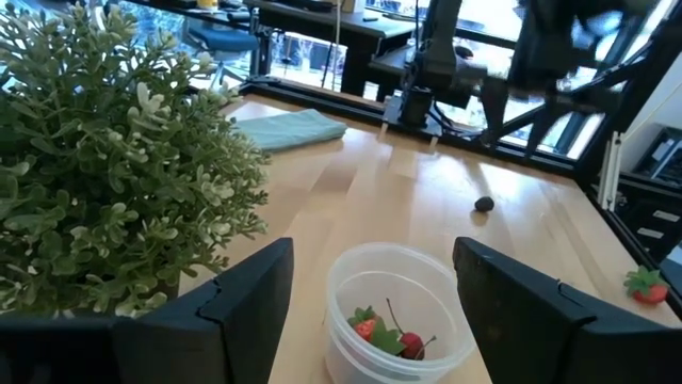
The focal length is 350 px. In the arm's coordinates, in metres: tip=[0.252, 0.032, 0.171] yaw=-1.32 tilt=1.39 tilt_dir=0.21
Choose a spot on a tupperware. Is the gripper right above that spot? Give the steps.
Tupperware: at (400, 314)
Where the gripper would land: below the image
Offset right in the image ≈ 0.071 m
Offset up in the image ≈ 0.120 m
Image right, in the arm's axes = (cos(yaw), sin(yaw)) = (cos(-1.32), sin(-1.32)) = (0.248, -0.969)
Image up, in the arm's axes = (-sin(yaw), cos(yaw)) = (0.969, 0.248)
Move = offset right × image right + offset up × image up = 0.071 × (0.248, -0.969) + 0.120 × (0.969, 0.248) = (0.134, -0.039) m
Target = tip + move = (0.252, 0.032) + (0.134, -0.039) = (0.386, -0.007) m
Distance to move = √(0.134² + (-0.039)²) = 0.140 m
Lined up (within 0.02 m)? 0.140 ≥ 0.02, so no
